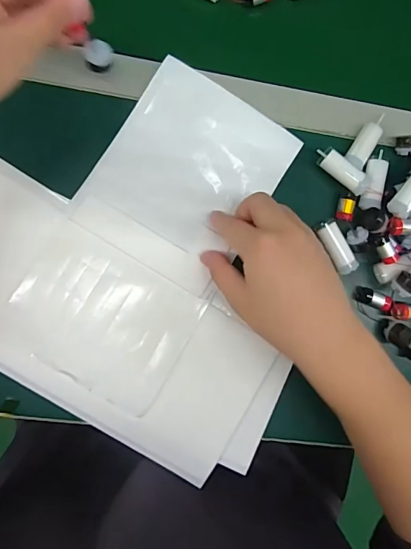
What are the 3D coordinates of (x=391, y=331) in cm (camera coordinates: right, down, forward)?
(17.5, 5.1, 38.0)

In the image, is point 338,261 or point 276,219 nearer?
point 276,219

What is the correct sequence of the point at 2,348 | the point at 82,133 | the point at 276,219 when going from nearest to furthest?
the point at 276,219 → the point at 2,348 → the point at 82,133

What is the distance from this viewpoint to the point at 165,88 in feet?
1.181

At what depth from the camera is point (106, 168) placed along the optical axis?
0.370 meters

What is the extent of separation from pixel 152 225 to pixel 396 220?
0.227m

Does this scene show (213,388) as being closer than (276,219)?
No

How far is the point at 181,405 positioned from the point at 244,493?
0.097 meters

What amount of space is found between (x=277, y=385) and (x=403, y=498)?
0.124m

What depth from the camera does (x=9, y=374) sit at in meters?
0.363

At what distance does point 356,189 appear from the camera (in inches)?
14.25

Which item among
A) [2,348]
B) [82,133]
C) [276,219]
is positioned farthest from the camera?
[82,133]

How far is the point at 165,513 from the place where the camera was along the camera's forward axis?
33.4 cm

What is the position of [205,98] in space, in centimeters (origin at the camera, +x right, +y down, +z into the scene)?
(0.0, -16.6, 36.1)

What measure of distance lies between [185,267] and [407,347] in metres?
0.225

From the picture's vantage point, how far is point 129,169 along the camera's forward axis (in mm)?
373

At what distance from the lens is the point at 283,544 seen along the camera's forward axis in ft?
1.094

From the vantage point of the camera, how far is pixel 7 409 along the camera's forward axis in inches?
14.61

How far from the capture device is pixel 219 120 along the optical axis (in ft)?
1.201

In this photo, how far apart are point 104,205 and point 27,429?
0.924 ft

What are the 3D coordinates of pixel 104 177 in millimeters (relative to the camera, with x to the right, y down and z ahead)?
(-93, -91, 372)

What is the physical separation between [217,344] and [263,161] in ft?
0.582

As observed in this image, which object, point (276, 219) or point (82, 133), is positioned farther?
point (82, 133)
